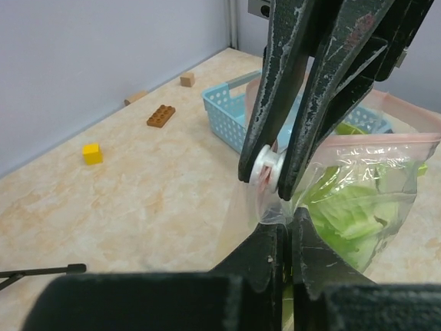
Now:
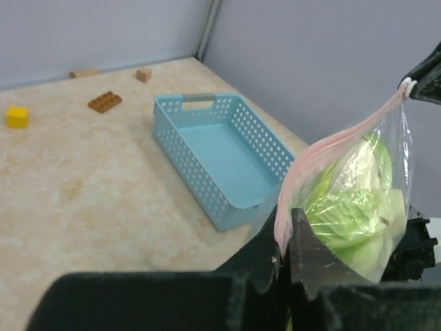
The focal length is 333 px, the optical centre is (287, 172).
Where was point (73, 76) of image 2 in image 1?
[127, 103]
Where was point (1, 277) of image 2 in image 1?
hidden
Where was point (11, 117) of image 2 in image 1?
[87, 154]
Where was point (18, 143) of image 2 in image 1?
[99, 177]
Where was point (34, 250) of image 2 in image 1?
[138, 267]
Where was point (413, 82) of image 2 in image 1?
moved
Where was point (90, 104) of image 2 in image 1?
[148, 123]
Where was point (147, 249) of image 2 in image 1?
[239, 240]
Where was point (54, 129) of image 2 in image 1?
[125, 154]
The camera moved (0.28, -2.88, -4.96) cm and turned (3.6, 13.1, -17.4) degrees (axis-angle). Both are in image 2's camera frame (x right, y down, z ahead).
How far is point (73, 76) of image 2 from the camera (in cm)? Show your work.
In image 1: (127, 103)
Lens distortion: small
Corrected for the turn = (127, 103) rotated by (-3.6, -13.1, 17.4) degrees = (55, 54)
Parallax in y = 54 - 76 = -22 px
Pixels from centre = 54 - 172 = -118 px
Depth = (focal length * move down - pixels from centre * move ahead) / parallax = (333 * (-2.88) - (-118) * (-4.96)) / (-22) = (-959.04 - 585.28) / (-22) = -1544.32 / (-22) = 70.2 cm
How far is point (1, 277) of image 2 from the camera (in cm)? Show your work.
In image 1: hidden, so can't triangulate
Depth ≈ 39.6 cm
